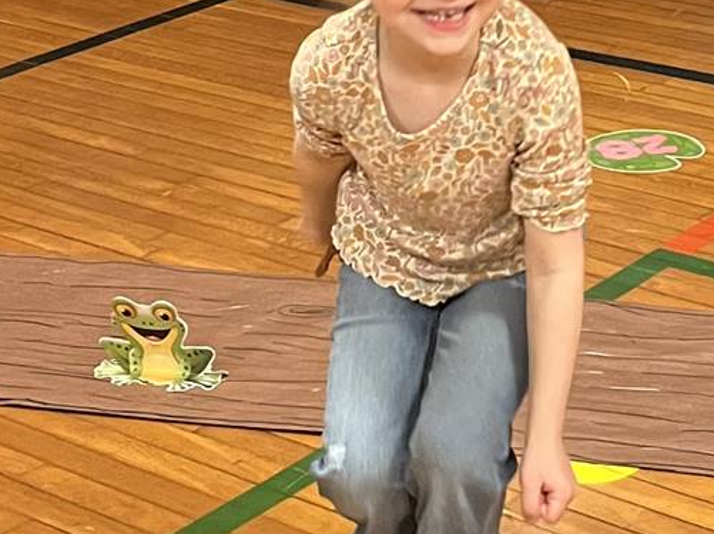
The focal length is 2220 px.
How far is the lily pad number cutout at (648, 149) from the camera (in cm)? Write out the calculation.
Edge pixels: (590, 151), (706, 151)
Real size ≈ 19.6 cm
Size in pixels = 706 - 590 = 116 px
Distance from the camera = focal length × real size / size in pixels = 2220 × 19.6 / 116 = 375.1 cm
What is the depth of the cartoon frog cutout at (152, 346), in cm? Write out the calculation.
Edge pixels: (93, 374), (226, 374)
Real size ≈ 17.7 cm
Size in pixels = 226 - 93 = 133 px
Distance from the camera = focal length × real size / size in pixels = 2220 × 17.7 / 133 = 295.4 cm
